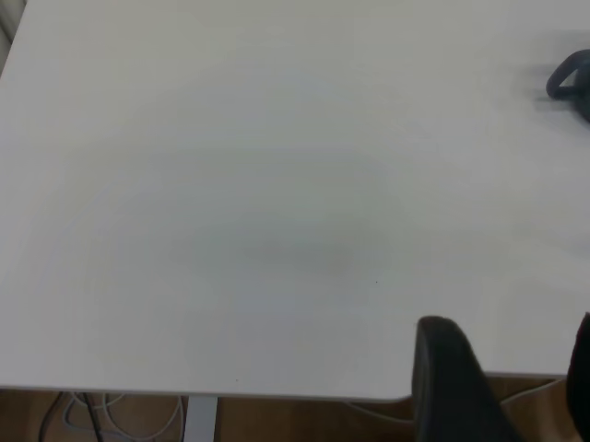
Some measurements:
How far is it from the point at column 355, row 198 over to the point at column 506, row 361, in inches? About 7.4 in
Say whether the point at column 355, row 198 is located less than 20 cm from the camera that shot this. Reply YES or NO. NO
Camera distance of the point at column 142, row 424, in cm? About 118.1 cm
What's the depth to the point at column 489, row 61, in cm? About 59.8 cm
